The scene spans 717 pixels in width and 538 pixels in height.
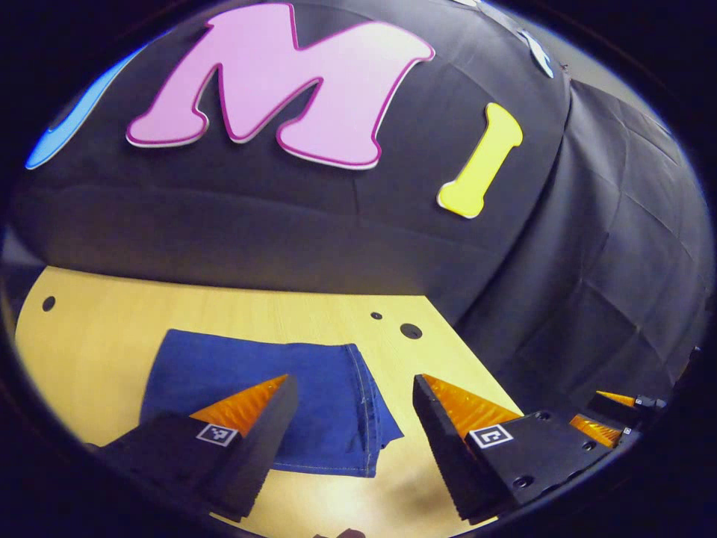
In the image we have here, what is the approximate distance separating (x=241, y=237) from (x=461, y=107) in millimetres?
390

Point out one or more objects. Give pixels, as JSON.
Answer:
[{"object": "wooden table", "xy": [95, 335]}, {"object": "blue jeans", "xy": [320, 388]}]

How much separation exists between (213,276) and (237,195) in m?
0.188

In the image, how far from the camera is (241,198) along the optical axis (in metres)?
0.274

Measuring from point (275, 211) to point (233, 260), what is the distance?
0.412ft

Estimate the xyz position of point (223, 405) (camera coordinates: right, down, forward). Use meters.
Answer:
(-0.066, 0.075, 0.085)

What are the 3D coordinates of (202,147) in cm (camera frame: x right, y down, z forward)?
(-18.1, -16.2, 20.0)

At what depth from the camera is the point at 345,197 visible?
0.324 m

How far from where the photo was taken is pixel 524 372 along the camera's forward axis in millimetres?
441

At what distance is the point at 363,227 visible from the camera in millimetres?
377

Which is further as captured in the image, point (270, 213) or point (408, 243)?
point (408, 243)

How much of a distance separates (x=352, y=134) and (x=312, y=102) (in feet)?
0.228

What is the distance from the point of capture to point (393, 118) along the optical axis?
24.7cm

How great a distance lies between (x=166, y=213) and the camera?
0.797 ft

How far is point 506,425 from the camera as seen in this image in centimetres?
6.0

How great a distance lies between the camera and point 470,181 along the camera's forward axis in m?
0.337

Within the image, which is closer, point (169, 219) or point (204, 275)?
point (169, 219)
